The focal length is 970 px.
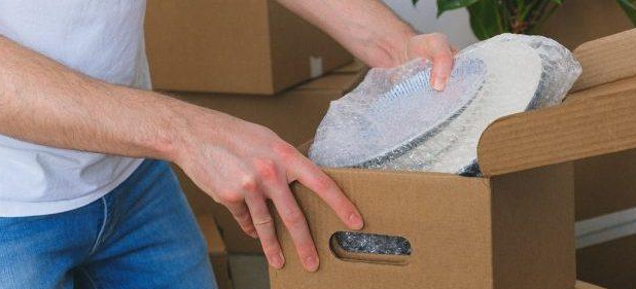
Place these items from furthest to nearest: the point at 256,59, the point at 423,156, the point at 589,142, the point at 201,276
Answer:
the point at 256,59
the point at 201,276
the point at 423,156
the point at 589,142

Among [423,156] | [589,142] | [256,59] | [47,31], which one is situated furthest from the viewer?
[256,59]

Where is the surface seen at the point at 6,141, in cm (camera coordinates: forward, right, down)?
(104, -33, 0)

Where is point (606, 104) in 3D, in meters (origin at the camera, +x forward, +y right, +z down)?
(0.69, 0.21, -0.03)

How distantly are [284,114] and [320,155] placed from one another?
1538 millimetres

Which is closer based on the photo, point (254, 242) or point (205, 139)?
point (205, 139)

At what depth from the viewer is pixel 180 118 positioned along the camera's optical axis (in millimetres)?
859

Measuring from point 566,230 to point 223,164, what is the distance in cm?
34

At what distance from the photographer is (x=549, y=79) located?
0.83 meters

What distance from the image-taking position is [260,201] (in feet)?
2.71

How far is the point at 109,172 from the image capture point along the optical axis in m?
1.13

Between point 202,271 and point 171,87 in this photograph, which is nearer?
point 202,271

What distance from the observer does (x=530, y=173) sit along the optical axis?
83 cm

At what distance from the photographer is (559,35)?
220 cm

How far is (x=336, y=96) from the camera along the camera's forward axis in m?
2.35

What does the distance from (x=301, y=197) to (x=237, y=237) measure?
187 cm

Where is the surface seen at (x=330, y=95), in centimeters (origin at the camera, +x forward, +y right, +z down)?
(235, 3, -12)

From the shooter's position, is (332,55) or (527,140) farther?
(332,55)

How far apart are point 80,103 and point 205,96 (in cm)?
158

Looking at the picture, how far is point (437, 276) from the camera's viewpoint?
777 mm

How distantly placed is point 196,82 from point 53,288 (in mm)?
1316

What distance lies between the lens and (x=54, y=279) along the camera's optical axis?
3.52ft

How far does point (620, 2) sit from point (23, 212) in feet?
4.51
